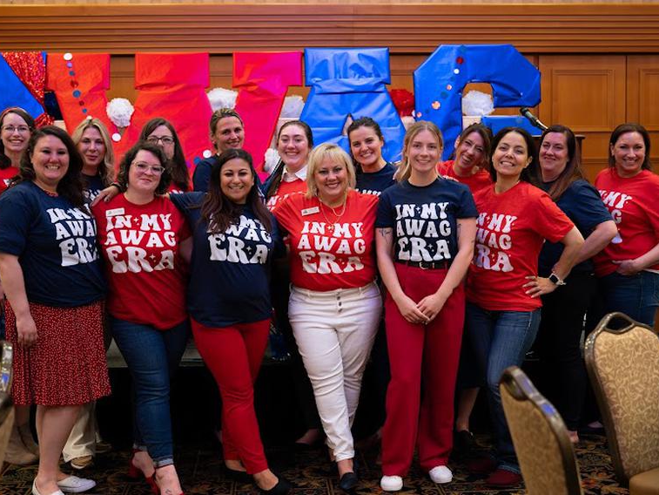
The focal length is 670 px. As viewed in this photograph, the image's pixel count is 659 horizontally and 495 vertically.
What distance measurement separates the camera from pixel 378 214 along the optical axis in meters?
3.00

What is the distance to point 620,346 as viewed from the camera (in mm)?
2224

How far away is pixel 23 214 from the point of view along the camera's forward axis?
2575 millimetres

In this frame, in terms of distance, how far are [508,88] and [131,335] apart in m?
3.33

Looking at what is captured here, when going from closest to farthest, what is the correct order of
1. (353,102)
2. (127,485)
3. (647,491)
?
(647,491) → (127,485) → (353,102)

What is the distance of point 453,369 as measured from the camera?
302cm

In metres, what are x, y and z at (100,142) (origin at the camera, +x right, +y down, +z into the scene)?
(-1.09, -0.50, 3.18)

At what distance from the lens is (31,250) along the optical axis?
264 centimetres

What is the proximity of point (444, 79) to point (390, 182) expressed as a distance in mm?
1735

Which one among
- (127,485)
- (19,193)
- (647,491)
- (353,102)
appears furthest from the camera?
(353,102)

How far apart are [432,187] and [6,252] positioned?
1.77 meters

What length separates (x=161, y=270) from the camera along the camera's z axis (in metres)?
2.83

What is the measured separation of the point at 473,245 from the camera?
2.94 m

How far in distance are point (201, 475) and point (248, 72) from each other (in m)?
2.91

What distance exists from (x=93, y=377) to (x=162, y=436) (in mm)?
379

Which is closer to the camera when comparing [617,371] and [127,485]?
[617,371]

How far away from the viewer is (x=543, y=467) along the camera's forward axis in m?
1.57

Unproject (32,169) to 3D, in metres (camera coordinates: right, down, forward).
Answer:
(-1.21, -0.32, 2.70)

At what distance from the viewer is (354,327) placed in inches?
117

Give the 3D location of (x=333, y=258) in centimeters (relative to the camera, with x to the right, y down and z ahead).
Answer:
(2, 5, 295)

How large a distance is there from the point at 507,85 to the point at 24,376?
3726mm

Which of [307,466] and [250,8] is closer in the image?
[307,466]

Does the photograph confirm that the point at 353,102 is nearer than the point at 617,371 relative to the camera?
No
